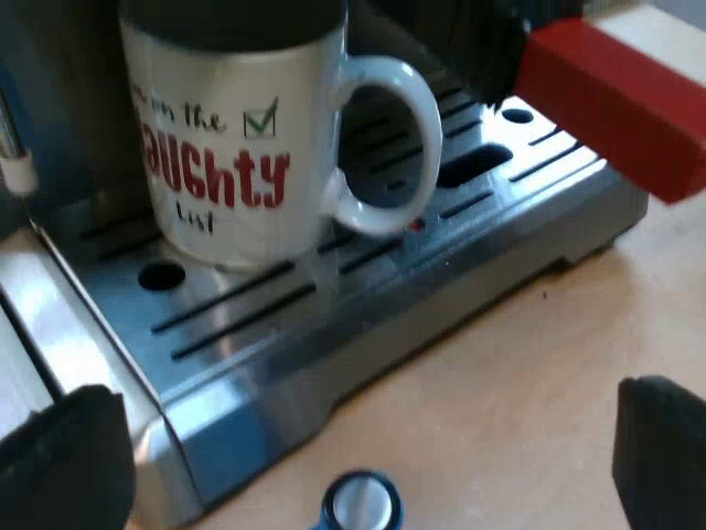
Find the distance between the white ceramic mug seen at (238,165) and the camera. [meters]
0.243 m.

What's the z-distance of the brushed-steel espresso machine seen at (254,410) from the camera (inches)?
9.7 in.

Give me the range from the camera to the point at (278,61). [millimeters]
218 mm.

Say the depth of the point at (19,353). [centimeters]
25.1 cm.

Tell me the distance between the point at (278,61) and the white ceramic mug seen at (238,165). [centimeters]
4.2 cm.

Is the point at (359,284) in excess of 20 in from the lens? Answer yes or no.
No.

